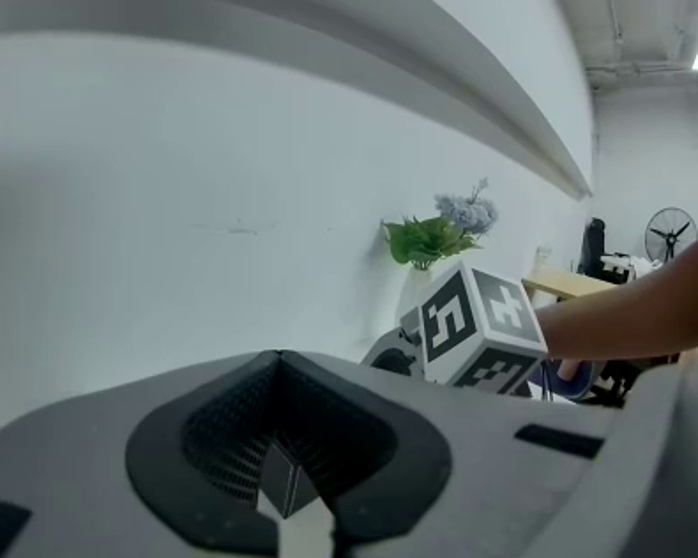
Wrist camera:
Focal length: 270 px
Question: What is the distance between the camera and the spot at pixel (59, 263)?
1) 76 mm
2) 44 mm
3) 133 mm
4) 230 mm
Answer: 4

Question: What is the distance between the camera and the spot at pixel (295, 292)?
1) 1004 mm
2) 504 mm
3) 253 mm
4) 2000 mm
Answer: 2

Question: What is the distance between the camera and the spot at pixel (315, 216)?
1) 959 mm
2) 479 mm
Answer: 2

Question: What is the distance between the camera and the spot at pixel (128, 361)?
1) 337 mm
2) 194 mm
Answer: 1

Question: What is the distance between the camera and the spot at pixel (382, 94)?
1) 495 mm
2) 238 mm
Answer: 1

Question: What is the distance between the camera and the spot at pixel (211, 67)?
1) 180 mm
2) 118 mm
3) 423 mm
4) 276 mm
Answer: 4

